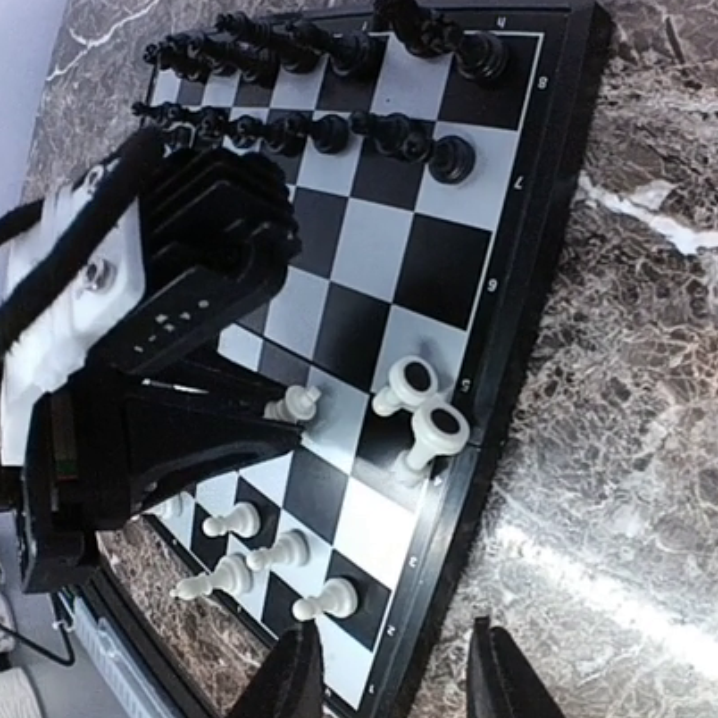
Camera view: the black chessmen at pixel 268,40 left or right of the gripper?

left

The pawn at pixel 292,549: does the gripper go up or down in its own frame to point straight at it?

down

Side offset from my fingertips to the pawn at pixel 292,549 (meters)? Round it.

left: 0.04 m

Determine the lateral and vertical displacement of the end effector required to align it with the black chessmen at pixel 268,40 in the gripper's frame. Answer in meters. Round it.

left: 0.05 m, up: 0.10 m

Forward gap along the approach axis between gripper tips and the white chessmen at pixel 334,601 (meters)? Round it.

0.09 m

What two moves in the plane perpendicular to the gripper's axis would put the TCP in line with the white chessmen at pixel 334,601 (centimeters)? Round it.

left: 2 cm, down: 9 cm

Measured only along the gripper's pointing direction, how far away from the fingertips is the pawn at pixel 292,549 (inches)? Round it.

4 in

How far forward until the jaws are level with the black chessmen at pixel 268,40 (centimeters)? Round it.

18 cm

